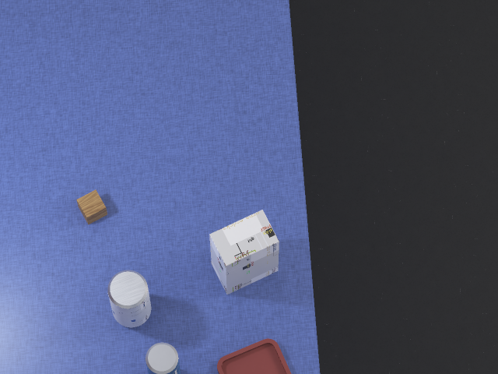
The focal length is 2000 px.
**How far do you reckon the can at pixel (x=129, y=298) is from the box at pixel (x=244, y=252)?
(A) 0.44 m
(B) 0.09 m
(C) 0.20 m
(D) 0.04 m**
C

**I need to know if the spot at pixel (x=166, y=358) is closer than 2 m to the camera.
(A) No
(B) Yes**
A

**please estimate depth for the can at pixel (x=129, y=298)
(A) 3.27 m
(B) 4.92 m**
A

**Camera distance of the spot at pixel (x=253, y=276)?
(A) 1.11 m
(B) 0.64 m
(C) 1.94 m
(D) 3.38 m**
D

